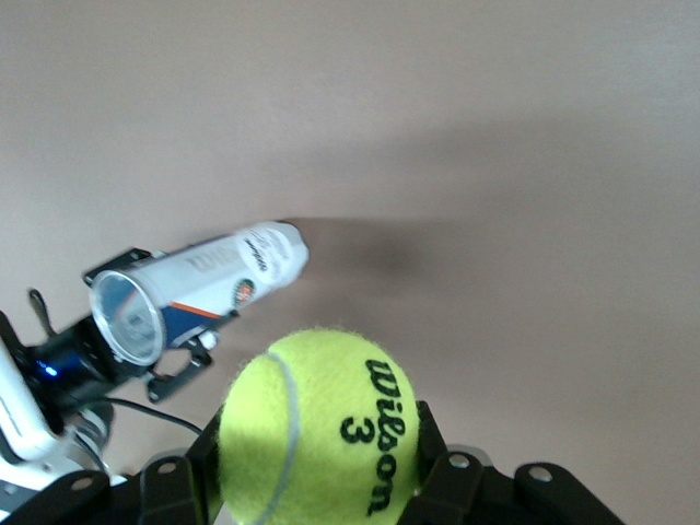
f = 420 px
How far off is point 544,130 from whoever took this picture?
About 33.2 cm
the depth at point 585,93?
About 31.0 cm
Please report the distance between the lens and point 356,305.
About 47.5 cm
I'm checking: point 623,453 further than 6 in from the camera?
Yes
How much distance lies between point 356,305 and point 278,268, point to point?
About 10.1 cm
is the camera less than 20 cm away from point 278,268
No
